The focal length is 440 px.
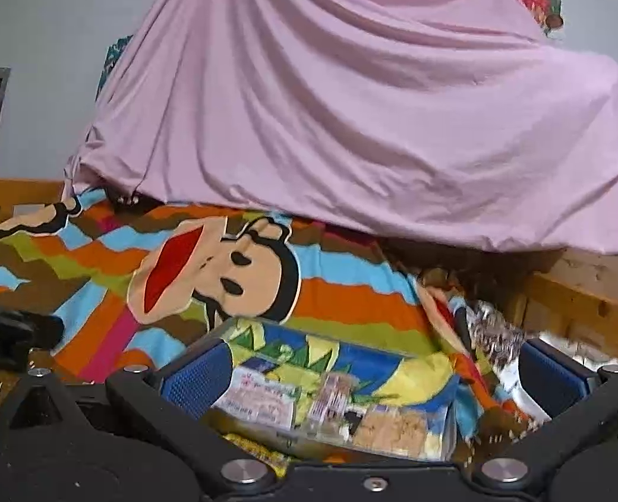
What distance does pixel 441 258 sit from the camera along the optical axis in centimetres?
103.9

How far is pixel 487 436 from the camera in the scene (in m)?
0.442

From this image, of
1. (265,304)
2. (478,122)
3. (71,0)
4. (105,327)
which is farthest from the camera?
(71,0)

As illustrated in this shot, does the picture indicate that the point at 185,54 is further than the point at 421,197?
Yes

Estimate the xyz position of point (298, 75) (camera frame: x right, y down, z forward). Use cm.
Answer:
(-3.4, -43.0, 103.5)

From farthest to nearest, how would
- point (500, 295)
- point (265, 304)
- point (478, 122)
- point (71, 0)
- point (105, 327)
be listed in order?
point (71, 0) → point (500, 295) → point (478, 122) → point (265, 304) → point (105, 327)

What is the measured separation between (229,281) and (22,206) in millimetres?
529

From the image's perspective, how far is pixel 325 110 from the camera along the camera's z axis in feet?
3.283

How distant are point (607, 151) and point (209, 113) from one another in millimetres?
971

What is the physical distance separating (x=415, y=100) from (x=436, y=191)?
22.0 centimetres

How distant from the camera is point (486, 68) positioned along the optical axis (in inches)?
34.34

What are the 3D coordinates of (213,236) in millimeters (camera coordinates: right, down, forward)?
(-190, -27, 871)

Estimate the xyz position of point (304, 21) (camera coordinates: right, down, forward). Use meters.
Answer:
(-0.028, -0.595, 1.048)

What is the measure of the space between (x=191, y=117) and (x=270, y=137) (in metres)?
0.249

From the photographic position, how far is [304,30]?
1054 mm

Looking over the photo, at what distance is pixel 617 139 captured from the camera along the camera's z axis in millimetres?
774

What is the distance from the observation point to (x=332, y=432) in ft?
1.506

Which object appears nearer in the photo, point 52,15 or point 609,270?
point 609,270

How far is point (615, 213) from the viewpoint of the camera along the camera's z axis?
0.751m

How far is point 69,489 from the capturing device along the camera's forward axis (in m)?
0.049

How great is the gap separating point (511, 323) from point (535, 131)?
0.428 meters

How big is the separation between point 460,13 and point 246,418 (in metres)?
1.277

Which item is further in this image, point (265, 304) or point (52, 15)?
point (52, 15)
